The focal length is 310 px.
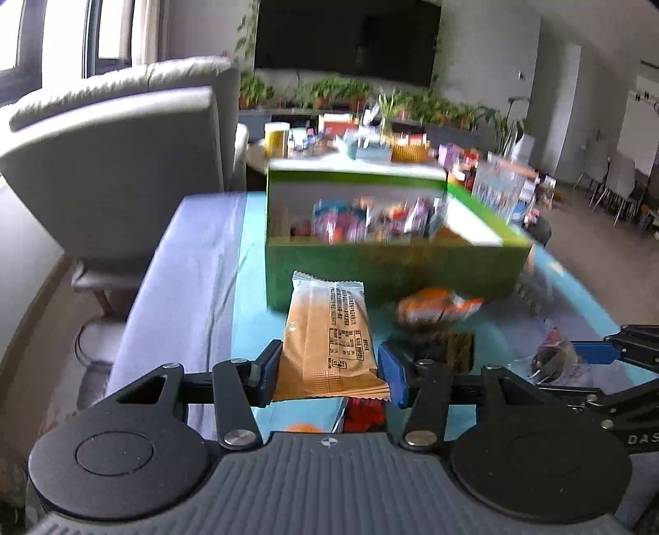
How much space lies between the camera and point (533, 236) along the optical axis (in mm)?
941

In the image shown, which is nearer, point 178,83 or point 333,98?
point 178,83

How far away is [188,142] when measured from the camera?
19.67 inches

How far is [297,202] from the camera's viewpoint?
42.7 cm

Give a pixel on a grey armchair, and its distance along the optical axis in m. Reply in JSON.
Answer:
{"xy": [124, 165], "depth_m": 0.495}

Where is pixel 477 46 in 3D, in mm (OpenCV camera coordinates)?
(1480, -2293, 2181)

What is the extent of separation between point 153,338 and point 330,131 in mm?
1158

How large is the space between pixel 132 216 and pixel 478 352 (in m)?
0.758

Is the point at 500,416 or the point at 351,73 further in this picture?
the point at 351,73

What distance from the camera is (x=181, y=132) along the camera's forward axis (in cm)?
47.4

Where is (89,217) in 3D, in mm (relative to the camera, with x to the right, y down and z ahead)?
(-597, -146, 590)

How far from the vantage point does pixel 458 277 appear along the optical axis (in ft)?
0.941

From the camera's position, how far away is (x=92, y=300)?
3.000 feet

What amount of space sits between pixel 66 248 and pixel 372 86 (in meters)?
2.595

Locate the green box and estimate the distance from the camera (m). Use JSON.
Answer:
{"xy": [391, 264], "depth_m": 0.264}

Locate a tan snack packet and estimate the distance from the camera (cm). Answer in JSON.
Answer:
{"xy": [330, 338], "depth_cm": 15.4}

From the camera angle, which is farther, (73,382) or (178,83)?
(73,382)

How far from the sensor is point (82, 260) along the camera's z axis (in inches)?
29.04

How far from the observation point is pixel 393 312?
285mm

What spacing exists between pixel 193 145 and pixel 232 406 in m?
0.571
